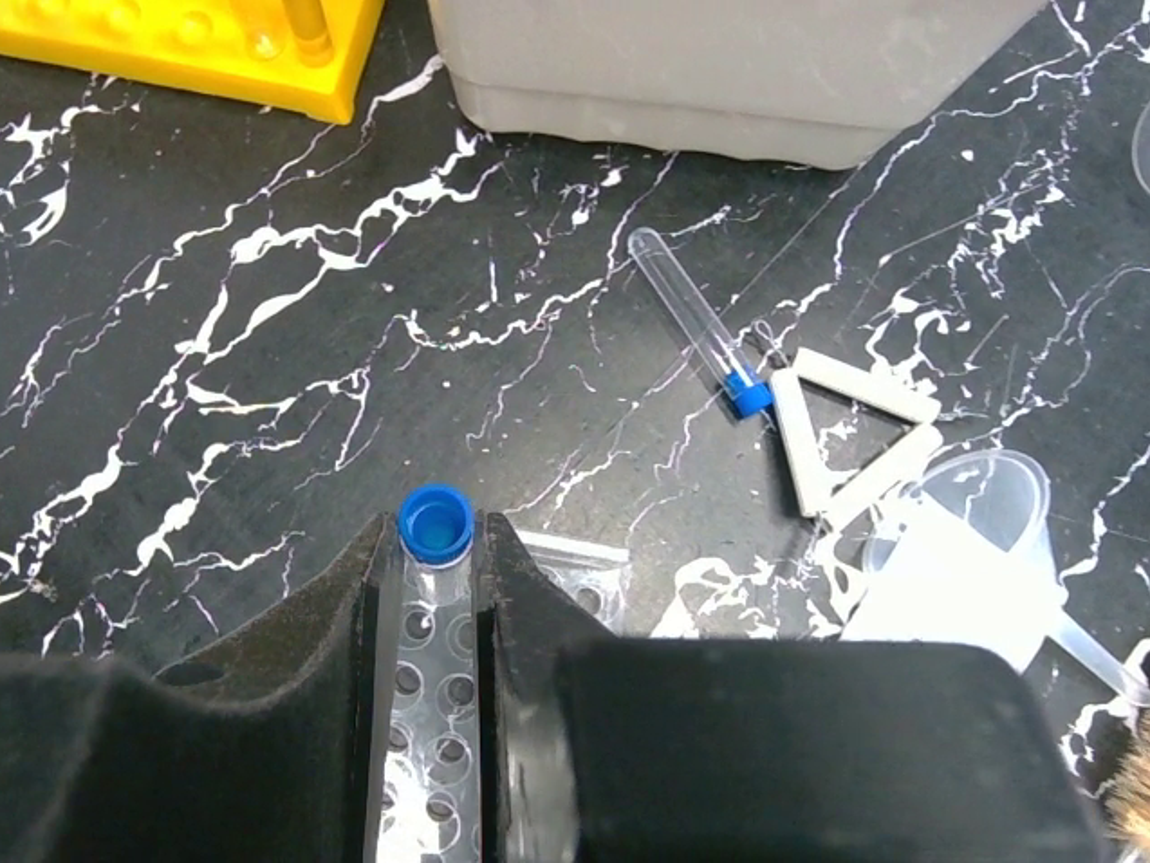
the blue cap at [437, 526] real width (cm) ... 1.3
more distant: the blue cap at [437, 526] or the white triangle at [845, 432] ... white triangle
distance the blue cap at [437, 526] to the white triangle at [845, 432] (cm) ... 21.6
